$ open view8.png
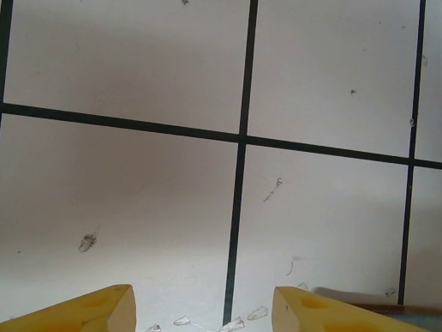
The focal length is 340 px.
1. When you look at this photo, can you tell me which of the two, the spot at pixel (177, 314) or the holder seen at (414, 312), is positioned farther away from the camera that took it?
holder seen at (414, 312)
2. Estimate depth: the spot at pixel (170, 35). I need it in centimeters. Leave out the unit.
14.5
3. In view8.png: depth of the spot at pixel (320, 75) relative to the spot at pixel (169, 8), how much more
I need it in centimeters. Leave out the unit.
2.6
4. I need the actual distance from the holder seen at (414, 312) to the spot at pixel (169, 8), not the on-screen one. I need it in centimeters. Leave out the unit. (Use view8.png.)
19.9
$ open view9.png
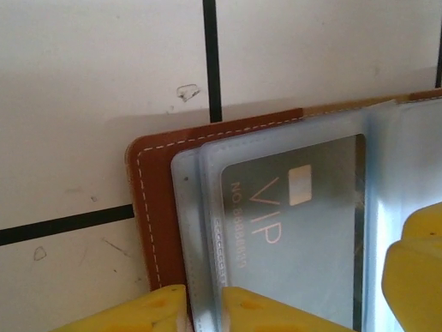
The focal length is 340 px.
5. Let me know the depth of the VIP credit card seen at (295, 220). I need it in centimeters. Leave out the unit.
10.2
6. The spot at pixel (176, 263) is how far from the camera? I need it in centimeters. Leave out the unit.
9.1
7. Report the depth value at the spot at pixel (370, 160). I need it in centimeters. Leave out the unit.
11.6
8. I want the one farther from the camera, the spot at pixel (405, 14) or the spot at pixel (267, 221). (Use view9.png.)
spot at pixel (405, 14)
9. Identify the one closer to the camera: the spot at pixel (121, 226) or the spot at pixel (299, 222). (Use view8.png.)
spot at pixel (121, 226)
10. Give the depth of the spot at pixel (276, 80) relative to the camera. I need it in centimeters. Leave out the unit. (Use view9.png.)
10.5
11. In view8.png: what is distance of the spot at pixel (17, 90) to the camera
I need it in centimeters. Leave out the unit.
12.4
